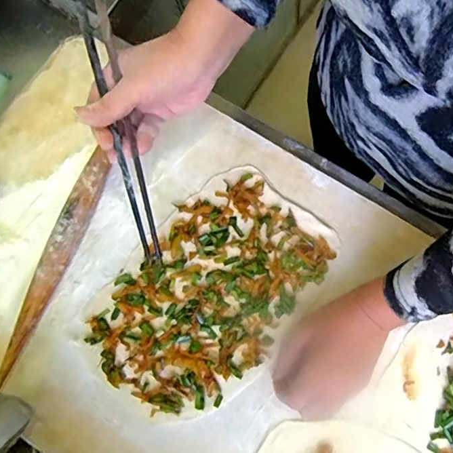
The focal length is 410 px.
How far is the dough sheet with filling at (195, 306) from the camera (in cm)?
42.5
